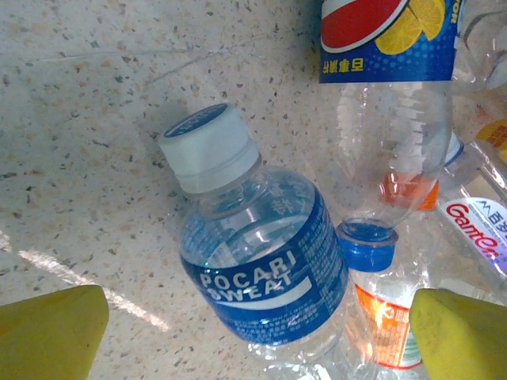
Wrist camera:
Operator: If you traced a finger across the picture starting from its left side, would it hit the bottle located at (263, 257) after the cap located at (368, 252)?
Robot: No
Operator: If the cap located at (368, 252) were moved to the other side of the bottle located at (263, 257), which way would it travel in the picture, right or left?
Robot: Left
